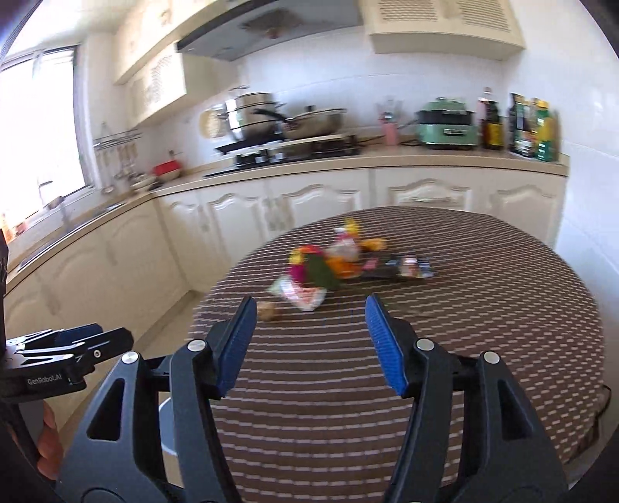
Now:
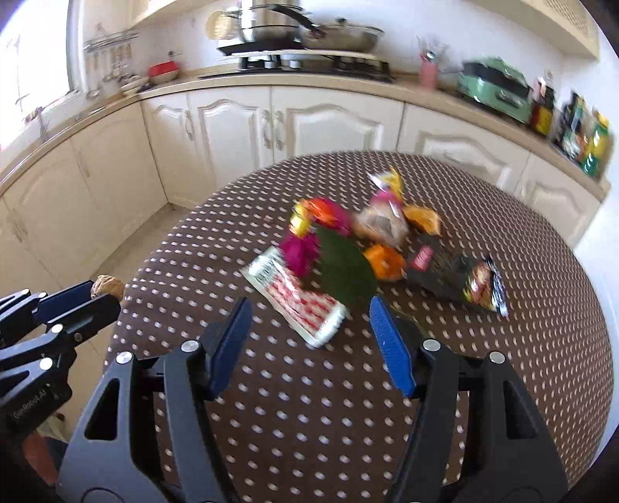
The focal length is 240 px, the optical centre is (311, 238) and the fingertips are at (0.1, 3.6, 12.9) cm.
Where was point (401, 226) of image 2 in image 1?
[357, 249]
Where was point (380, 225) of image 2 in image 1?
[345, 251]
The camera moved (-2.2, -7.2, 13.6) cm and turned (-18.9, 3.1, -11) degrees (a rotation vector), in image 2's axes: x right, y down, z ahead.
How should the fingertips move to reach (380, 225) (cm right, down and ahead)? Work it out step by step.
In image 1: (345, 251)
Lens distortion: small
With the camera's turn undone = (345, 251) rotated by (18.9, -3.1, 11) degrees = (337, 176)
Parallax in y = 176 - 225 = -49 px
Pixels from centre = 176 - 238 = -62 px
Depth = (focal length * move down - pixels from centre * move ahead) / parallax = (240 * (-7.2) - (-62) * 13.6) / (-49) = (-1728 - (-843.2)) / (-49) = -884.8 / (-49) = 18.1 cm
Right of the camera = (x - centre x) * depth / focal length = (380 - 311) * 18.1 / 240 = 5.2 cm
Down from the camera = (y - centre y) * depth / focal length = (225 - 238) * 18.1 / 240 = -1.0 cm
Offset = (right, down, depth) - fingertips = (5.2, -1.0, 18.1) - (0.1, 3.6, 12.9) = (5.1, -4.6, 5.2) cm
Would closing now pinch that exact spot? no
